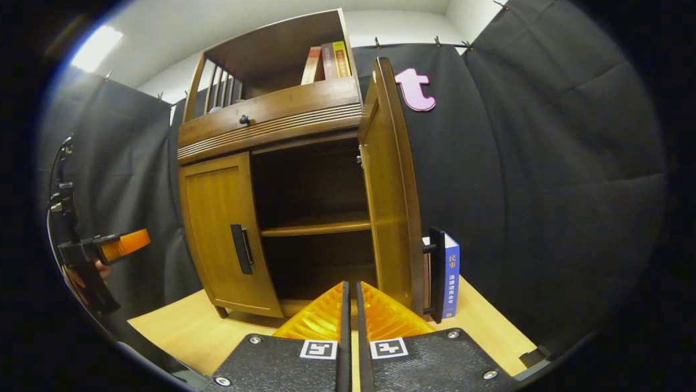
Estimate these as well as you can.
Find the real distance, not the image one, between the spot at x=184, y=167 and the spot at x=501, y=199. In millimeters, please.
That's roughly 1298 mm.
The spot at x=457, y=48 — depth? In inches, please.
Depth: 35.4 in.
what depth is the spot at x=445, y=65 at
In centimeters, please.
Around 88.8 cm.
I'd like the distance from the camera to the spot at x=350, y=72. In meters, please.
The depth is 0.577 m.
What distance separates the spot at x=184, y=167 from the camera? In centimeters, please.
Around 49.6 cm.
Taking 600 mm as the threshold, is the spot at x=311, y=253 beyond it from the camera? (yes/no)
yes
